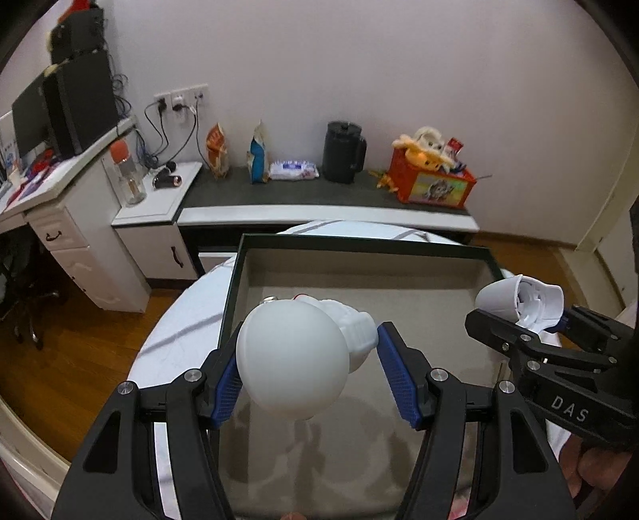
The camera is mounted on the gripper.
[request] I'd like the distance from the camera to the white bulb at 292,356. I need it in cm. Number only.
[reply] 7.4
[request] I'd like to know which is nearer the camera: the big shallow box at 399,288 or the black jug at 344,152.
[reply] big shallow box
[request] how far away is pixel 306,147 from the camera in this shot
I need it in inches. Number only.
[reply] 37.9
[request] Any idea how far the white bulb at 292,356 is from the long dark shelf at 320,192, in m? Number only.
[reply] 0.879
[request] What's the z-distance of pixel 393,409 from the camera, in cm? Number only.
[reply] 18.0
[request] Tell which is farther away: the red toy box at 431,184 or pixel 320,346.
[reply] red toy box at 431,184
